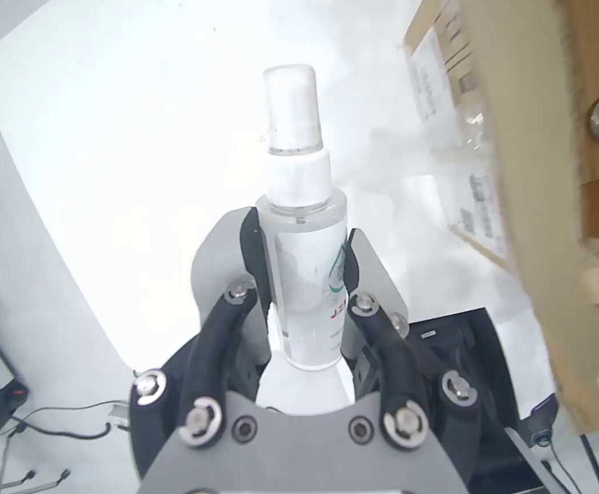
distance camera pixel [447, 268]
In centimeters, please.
37.0
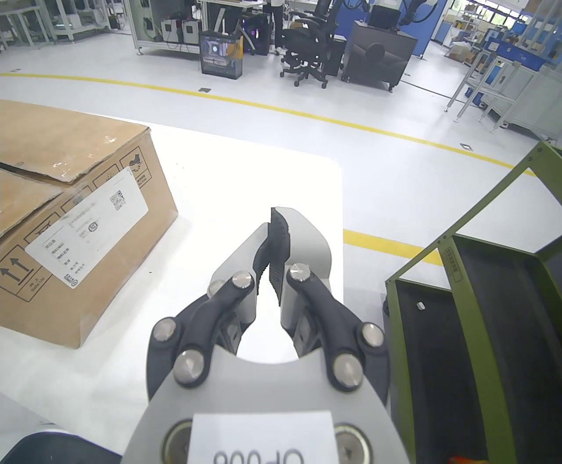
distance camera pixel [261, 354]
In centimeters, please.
26.3
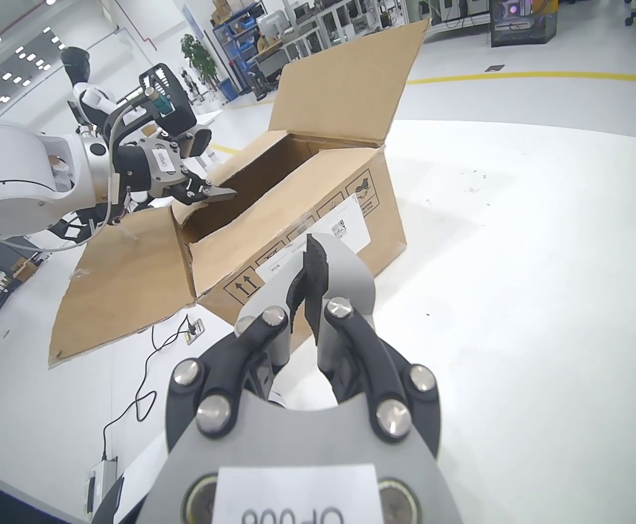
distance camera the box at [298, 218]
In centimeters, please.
22.7
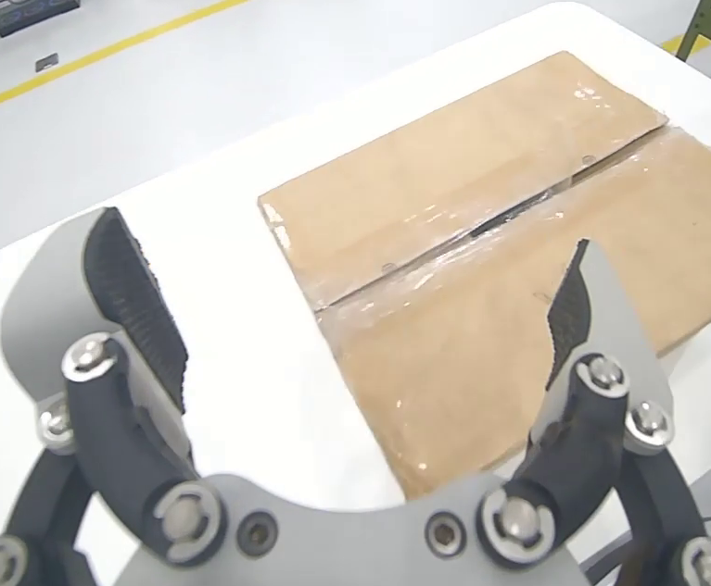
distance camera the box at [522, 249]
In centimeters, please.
28.7
